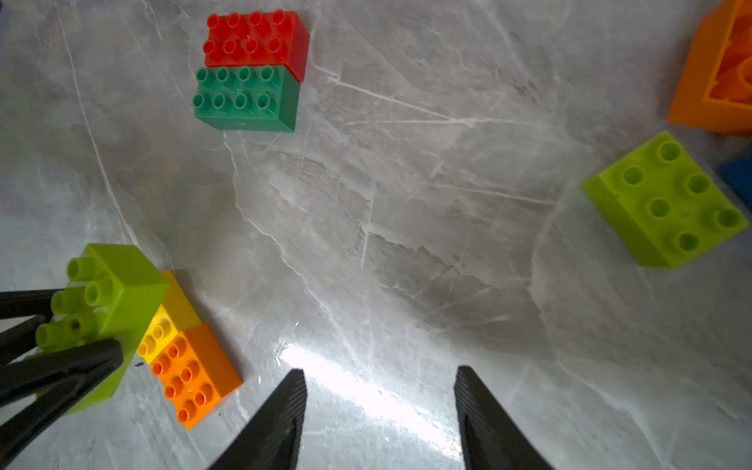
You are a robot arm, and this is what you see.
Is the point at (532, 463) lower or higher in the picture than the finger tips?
Lower

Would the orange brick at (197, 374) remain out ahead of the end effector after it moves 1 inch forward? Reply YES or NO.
YES

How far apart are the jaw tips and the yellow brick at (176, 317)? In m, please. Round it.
Approximately 0.15 metres

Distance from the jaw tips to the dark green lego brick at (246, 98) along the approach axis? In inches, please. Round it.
Approximately 5 inches

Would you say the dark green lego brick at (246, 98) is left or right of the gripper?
Left

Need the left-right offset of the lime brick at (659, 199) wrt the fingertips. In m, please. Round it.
Right by 0.12 metres

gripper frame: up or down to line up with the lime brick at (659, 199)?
Up

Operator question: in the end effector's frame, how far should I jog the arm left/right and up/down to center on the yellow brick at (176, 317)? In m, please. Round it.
Left by 0.13 metres; down by 0.04 metres

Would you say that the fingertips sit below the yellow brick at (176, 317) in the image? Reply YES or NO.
YES

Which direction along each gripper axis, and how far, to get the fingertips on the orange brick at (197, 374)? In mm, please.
Left by 111 millimetres; down by 59 millimetres; forward by 47 millimetres

